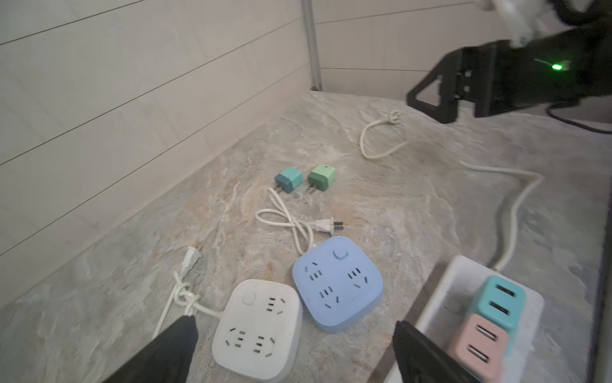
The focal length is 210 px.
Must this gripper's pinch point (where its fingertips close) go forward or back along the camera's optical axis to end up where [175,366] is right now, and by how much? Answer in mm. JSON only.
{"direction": "back", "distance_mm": 20}

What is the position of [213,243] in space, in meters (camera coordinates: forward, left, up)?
(0.400, 0.154, -0.070)

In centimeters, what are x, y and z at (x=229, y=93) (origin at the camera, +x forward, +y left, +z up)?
(61.8, 19.3, 29.9)

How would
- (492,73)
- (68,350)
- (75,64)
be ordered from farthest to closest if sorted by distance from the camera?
1. (75,64)
2. (68,350)
3. (492,73)

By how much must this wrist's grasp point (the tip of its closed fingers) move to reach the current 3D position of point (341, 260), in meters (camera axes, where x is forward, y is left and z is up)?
(0.189, -0.061, -0.020)

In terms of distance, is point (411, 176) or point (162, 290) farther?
point (411, 176)

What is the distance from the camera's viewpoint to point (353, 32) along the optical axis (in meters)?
0.64

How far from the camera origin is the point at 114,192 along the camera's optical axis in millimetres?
511

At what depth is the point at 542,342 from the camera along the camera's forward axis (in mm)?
210

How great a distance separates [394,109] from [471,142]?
20.8cm

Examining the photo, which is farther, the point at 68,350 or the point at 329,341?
the point at 68,350

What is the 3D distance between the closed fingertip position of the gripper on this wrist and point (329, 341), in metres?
0.19

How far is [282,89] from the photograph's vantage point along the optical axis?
739mm

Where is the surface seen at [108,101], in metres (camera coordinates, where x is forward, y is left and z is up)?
(0.450, 0.394, 0.202)

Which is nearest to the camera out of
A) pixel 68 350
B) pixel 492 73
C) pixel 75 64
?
pixel 492 73

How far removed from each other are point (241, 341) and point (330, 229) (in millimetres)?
183

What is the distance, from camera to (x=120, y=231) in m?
0.50

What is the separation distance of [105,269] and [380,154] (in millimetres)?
601

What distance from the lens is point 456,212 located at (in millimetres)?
323

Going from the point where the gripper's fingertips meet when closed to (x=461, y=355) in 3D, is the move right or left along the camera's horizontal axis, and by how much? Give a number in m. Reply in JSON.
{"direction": "right", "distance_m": 0.126}

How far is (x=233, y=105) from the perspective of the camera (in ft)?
2.10

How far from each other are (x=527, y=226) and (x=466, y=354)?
234mm

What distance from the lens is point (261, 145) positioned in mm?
601

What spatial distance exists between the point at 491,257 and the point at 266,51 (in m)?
0.71

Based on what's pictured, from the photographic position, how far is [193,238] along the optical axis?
0.42m

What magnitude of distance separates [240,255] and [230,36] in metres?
0.54

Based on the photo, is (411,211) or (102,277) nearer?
(411,211)
